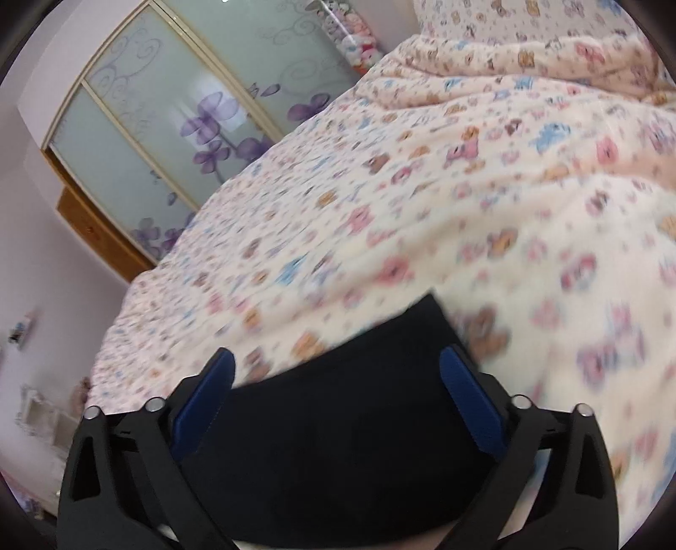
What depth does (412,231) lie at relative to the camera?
0.713 ft

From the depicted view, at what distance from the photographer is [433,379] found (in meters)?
0.135

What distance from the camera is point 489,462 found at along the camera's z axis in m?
0.089

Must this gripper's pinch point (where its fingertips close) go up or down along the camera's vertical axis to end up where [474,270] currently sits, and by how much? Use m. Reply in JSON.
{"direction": "up", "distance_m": 0.040}

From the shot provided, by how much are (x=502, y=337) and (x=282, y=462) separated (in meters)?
0.170

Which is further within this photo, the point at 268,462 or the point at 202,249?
the point at 202,249

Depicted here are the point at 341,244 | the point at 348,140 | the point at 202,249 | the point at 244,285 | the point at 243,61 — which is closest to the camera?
the point at 341,244

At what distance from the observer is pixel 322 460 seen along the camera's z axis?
14.0 centimetres

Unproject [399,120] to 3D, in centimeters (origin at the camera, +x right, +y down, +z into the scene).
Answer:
(10.9, -27.5, 39.9)

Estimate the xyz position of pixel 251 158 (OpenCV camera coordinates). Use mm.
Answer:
(-645, -864, 1730)

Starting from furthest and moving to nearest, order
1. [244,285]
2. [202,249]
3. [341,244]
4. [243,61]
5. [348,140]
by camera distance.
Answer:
[243,61], [202,249], [348,140], [244,285], [341,244]

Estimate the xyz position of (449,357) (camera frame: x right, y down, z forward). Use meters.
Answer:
(0.049, 0.036, 0.105)

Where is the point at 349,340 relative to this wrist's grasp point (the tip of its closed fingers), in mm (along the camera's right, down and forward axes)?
(7, 10, 56)

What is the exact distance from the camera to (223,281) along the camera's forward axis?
1.354ft

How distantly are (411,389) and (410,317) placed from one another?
48 millimetres

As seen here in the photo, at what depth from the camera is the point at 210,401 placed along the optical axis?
85 mm

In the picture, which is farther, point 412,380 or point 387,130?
point 387,130

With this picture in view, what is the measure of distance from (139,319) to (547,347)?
998 millimetres

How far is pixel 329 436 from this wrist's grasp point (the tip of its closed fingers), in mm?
72

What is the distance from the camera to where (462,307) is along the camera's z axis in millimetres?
154

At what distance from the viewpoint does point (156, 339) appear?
0.490 m

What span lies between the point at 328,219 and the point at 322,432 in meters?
0.240

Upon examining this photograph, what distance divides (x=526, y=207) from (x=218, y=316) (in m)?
0.368

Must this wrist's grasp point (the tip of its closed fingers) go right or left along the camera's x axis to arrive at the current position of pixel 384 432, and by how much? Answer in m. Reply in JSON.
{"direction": "right", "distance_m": 0.026}

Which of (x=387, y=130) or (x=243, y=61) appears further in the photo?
(x=243, y=61)

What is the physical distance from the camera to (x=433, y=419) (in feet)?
0.397

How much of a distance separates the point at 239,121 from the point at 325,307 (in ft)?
6.103
